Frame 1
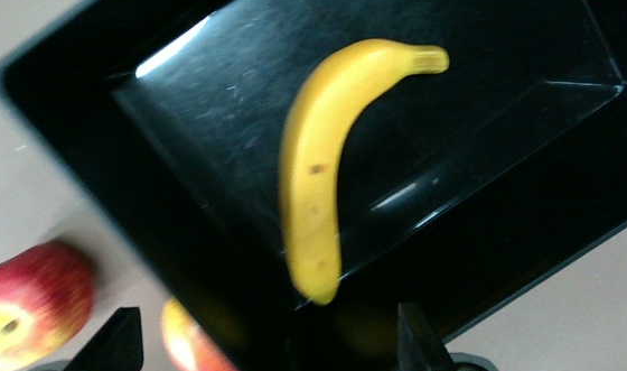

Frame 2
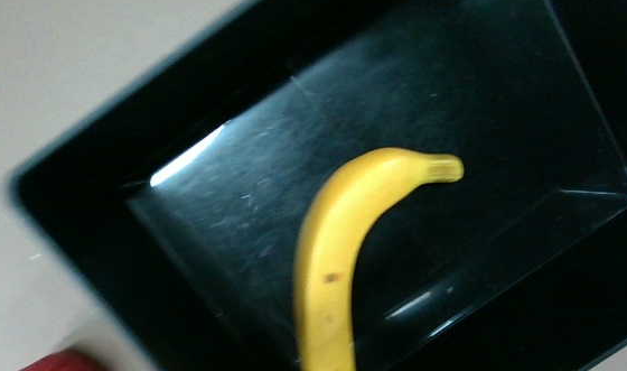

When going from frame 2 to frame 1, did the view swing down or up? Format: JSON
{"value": "down"}
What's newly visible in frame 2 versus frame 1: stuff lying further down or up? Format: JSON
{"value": "up"}
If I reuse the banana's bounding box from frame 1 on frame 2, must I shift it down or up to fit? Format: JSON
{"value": "down"}
